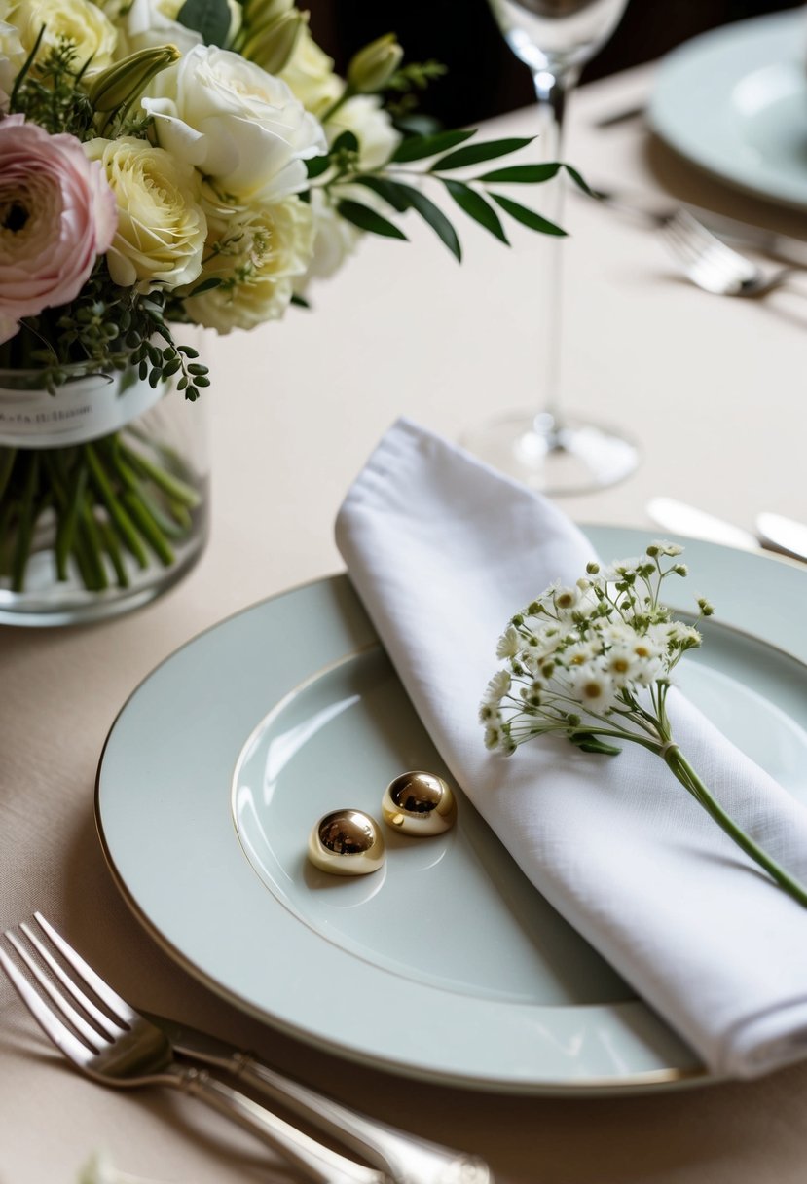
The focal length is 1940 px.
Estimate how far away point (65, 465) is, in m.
0.60
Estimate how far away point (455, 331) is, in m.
0.74
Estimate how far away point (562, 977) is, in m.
0.47
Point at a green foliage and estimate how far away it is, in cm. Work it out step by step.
Location: (433, 169)
Edge pixels: (311, 179), (585, 186)
Apparent span = √((585 − 311)² + (186 − 179)²) = 274 px
True span ≈ 8.5 cm
Distance from the camera = focal length × true span ÷ apparent span = 1940 × 8.5 ÷ 274 = 60.2 cm
